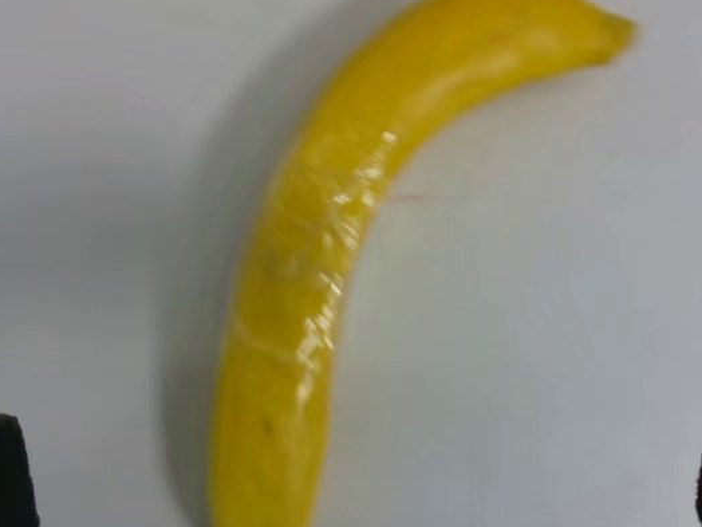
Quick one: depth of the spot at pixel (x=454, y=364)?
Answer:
21 centimetres
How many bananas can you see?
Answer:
I can see one banana.
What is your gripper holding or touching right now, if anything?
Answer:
Nothing
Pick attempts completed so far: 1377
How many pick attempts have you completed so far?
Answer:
I have completed 1377 pick attempts so far.
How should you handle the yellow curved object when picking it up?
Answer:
Grip it gently around the middle
